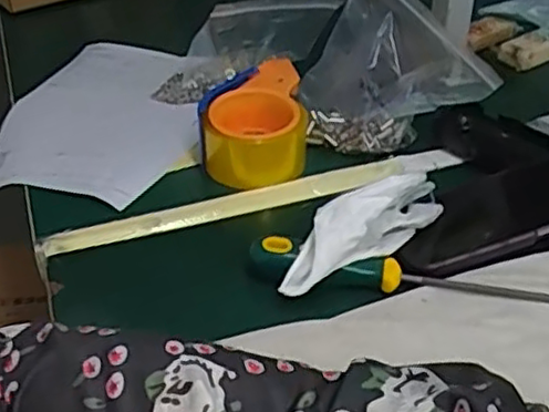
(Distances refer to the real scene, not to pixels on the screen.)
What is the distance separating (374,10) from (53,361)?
0.47 m

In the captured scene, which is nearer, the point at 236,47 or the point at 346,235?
the point at 346,235

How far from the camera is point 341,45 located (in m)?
0.65

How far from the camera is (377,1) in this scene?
624 millimetres

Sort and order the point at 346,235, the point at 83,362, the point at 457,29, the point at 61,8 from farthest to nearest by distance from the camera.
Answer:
the point at 61,8, the point at 457,29, the point at 346,235, the point at 83,362

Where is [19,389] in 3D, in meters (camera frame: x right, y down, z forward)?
(-0.091, 0.065, 0.254)

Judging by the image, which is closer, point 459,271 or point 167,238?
point 459,271

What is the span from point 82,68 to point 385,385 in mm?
684

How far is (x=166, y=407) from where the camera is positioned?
0.827 feet

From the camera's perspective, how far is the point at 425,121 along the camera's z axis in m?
0.65

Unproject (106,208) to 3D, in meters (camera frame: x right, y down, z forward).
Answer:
(-0.138, 0.002, 0.590)

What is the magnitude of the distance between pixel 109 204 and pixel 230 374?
357mm

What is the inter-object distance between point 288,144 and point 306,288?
16.6 centimetres

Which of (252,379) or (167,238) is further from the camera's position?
(167,238)

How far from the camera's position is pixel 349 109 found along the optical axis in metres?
0.70

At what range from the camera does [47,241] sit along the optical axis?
0.56 meters

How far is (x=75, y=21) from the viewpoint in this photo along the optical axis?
3.580 feet

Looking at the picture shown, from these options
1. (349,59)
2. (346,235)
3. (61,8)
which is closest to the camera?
(346,235)

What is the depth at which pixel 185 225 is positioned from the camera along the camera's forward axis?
0.59 meters

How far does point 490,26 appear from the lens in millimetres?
861

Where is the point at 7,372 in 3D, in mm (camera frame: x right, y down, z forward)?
(-97, 60, 259)

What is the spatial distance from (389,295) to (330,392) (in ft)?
0.84

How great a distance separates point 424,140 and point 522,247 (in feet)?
0.57
